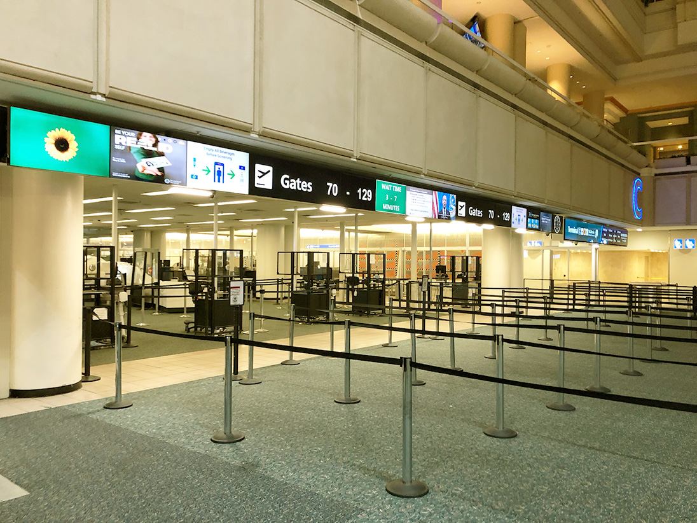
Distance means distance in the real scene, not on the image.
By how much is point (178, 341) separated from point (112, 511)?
8078 mm

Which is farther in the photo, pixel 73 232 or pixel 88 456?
pixel 73 232

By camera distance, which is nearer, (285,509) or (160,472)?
(285,509)

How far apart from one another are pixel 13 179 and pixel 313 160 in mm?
4054

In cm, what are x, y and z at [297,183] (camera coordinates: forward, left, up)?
(775, 78, 118)

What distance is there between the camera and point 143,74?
18.1ft

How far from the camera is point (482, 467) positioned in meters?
4.12

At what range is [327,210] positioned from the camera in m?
16.3

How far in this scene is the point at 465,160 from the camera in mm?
10852

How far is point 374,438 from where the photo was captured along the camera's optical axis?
4.82 m

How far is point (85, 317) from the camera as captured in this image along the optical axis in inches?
301

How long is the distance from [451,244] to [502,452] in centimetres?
1901

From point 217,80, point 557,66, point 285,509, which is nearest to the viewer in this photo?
point 285,509

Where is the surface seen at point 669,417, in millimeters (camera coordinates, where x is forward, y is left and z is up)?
(5621, -3523, -1714)

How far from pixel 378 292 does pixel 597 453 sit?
1245 centimetres

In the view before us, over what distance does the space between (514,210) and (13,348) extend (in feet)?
37.4

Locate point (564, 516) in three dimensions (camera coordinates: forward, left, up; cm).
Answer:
(331, -140, -165)

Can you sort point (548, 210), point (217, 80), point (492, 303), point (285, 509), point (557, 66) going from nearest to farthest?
point (285, 509) < point (217, 80) < point (492, 303) < point (548, 210) < point (557, 66)

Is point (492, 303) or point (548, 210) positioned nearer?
point (492, 303)

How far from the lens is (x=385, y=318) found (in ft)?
51.4

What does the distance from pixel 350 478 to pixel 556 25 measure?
15.6 meters

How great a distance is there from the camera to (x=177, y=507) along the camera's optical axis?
11.1 ft

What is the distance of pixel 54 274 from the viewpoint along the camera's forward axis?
629 centimetres
